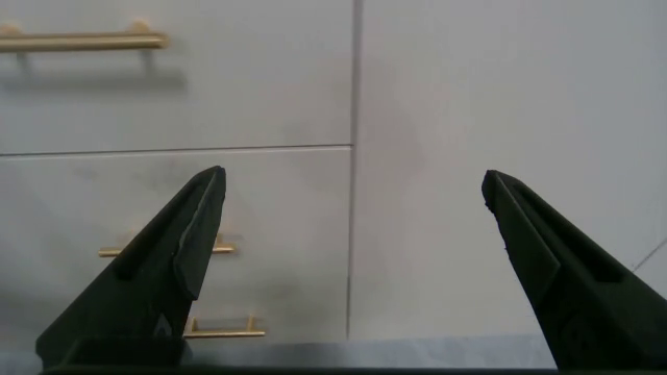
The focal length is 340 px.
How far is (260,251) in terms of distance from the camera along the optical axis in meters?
0.415

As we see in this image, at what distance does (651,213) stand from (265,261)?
18.13 inches

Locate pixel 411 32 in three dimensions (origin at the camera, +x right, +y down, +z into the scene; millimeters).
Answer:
(55, -108, 238)

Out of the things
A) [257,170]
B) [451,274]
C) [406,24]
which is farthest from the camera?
[451,274]

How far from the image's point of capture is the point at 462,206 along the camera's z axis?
0.373 meters

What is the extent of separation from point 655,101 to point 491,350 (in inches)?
22.17

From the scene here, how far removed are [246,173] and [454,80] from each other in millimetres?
200

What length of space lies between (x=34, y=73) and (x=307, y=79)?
0.658 feet

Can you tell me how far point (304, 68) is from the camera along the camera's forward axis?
25.4 cm

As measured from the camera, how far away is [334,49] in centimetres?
24.5

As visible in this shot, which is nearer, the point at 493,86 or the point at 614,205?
the point at 493,86

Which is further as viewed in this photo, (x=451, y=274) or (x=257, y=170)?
(x=451, y=274)

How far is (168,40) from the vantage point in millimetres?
236

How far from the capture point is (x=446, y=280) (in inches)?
19.18

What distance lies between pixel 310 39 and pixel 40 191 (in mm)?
306

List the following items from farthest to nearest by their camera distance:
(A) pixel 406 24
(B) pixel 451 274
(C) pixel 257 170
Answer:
(B) pixel 451 274 > (C) pixel 257 170 > (A) pixel 406 24

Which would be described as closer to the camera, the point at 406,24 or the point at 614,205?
the point at 406,24

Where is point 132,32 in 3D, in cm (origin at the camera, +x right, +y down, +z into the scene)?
(-13.6, -10.5, 23.1)

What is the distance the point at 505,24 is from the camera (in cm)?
23.5

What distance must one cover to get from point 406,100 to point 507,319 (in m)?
0.508

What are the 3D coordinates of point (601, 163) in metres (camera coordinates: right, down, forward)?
(0.265, -0.023, 0.332)

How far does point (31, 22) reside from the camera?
0.225 m

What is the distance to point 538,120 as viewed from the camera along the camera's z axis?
0.293 meters
